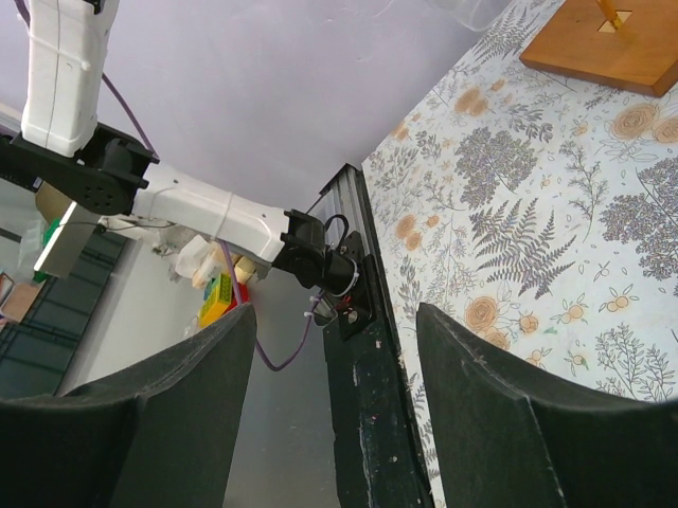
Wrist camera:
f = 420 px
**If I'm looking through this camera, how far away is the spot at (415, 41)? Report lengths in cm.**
72.0

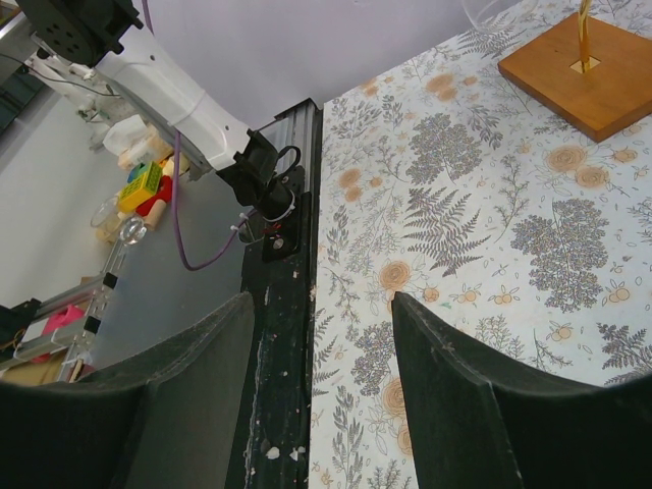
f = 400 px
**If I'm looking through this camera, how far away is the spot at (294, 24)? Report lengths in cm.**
74.0

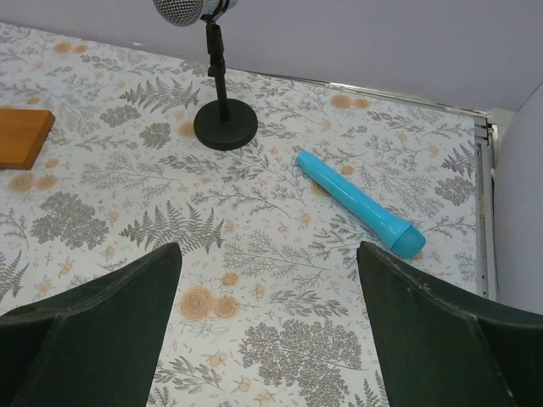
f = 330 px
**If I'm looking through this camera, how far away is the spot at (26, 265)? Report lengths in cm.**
47.5

